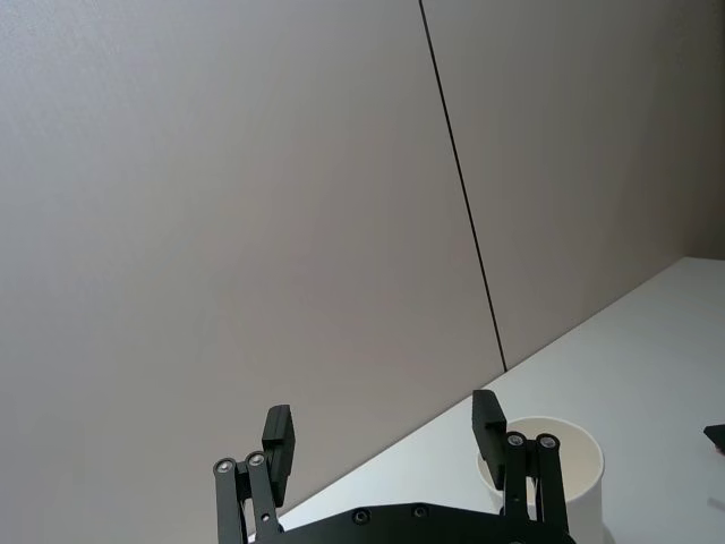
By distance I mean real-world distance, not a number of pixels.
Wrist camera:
The direct distance between pixel (423,482) and pixel (233,380) works out to 246 millimeters.
The direct distance between pixel (44,213) and pixel (298,35) works out to 295 millimeters.
The direct distance between pixel (691,357) and pixel (556,379) works out to 169 millimeters.
Pixel (298,35) appears at a camera distance of 457 millimeters.
The distance from the camera to pixel (556,379) is 609 millimeters.
